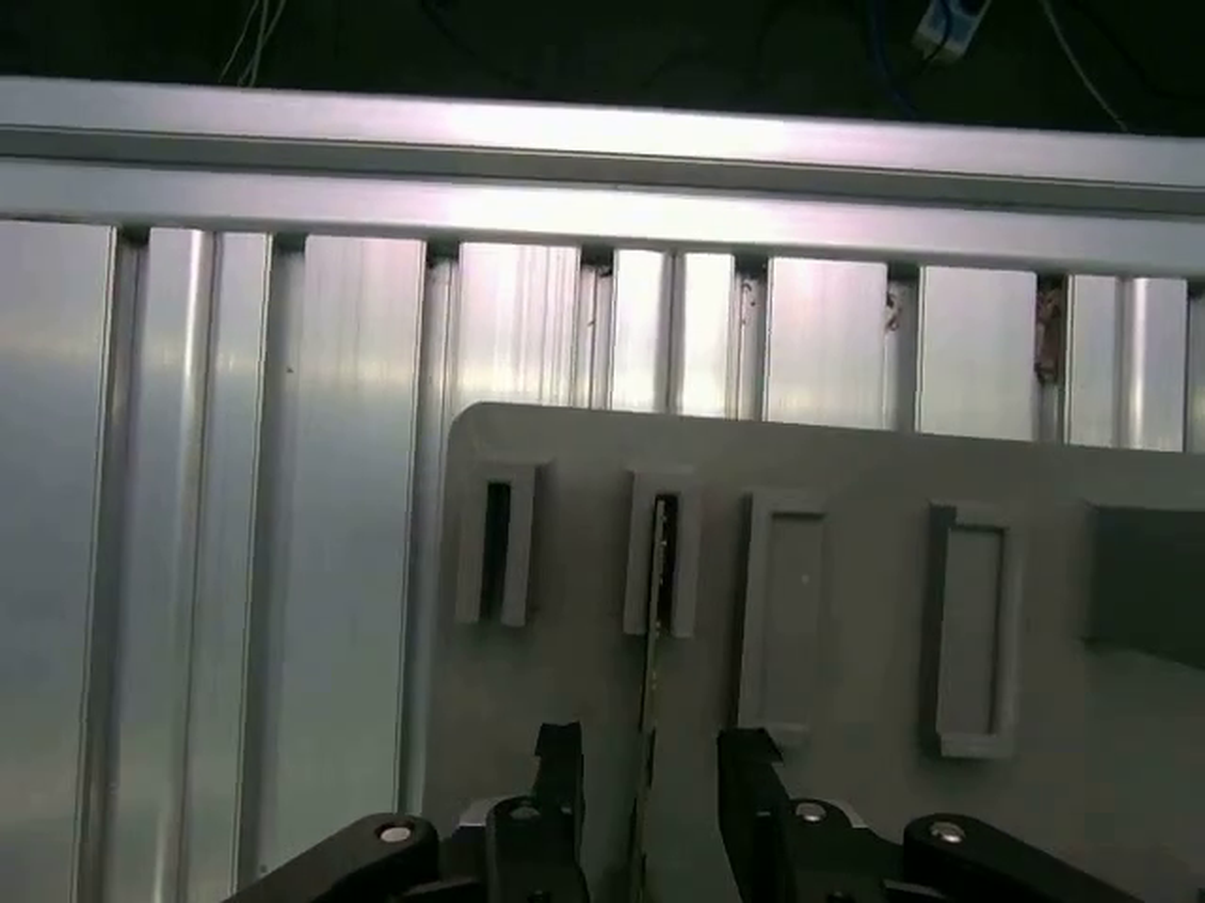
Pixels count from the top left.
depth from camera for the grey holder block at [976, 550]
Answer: The grey holder block at [976, 550] sits about 6.9in away.
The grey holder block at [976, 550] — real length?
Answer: My estimate is 2.3in.
